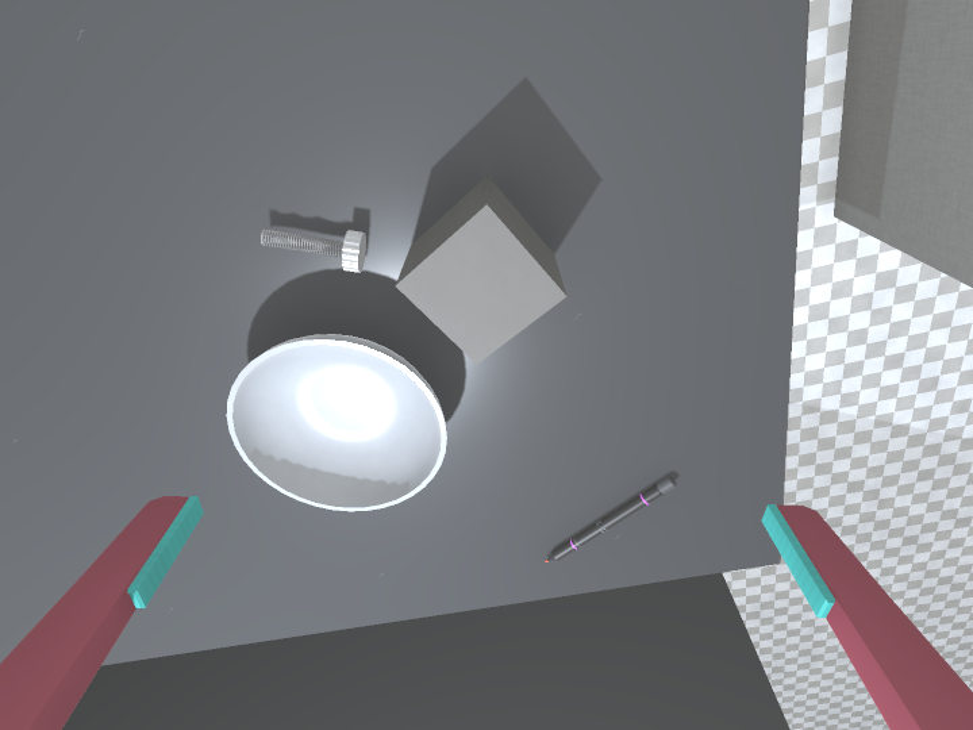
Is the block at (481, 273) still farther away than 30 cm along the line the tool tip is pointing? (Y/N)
N

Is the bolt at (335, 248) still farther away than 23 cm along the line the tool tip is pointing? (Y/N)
N

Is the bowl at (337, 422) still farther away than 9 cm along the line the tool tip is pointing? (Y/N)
Y

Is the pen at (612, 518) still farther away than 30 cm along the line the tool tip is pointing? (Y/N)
N

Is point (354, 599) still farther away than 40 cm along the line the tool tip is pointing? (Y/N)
N

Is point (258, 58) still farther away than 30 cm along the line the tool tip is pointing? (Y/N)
N

